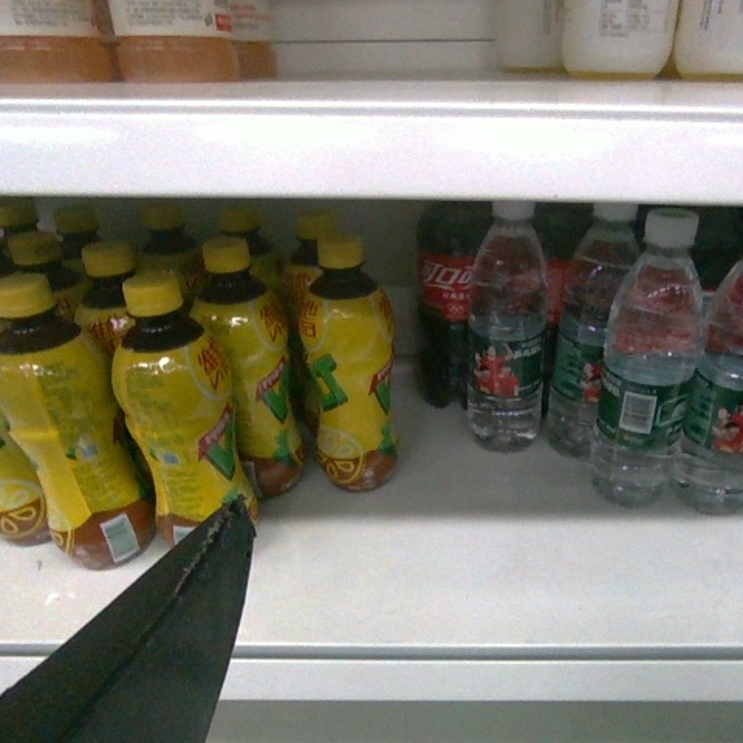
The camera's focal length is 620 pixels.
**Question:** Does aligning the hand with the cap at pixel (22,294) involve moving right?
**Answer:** no

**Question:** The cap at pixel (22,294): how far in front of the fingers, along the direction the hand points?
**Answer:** 250 millimeters

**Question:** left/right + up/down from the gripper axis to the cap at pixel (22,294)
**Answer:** left by 243 millimeters, down by 61 millimeters

